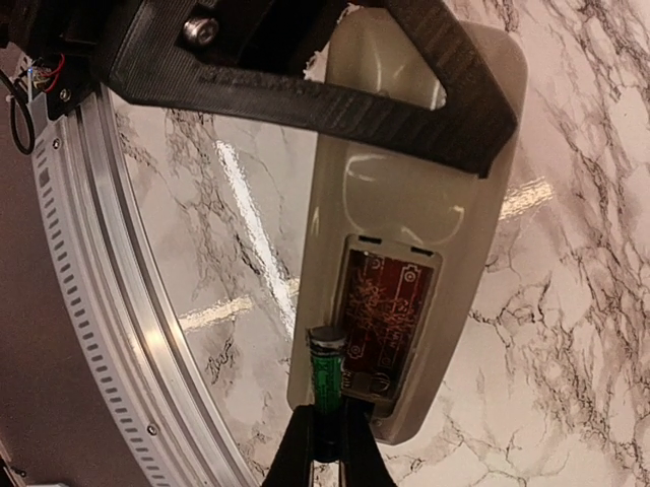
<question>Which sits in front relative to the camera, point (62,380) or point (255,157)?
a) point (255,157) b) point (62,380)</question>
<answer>a</answer>
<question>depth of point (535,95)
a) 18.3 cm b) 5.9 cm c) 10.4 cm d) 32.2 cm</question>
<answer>a</answer>
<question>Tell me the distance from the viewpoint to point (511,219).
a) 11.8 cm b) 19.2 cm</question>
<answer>b</answer>
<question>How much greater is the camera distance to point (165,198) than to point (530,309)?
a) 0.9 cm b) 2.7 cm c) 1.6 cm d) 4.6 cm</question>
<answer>d</answer>
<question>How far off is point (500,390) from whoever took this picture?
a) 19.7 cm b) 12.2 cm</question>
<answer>a</answer>
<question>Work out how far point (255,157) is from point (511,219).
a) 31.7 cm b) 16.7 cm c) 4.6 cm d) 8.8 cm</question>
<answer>b</answer>
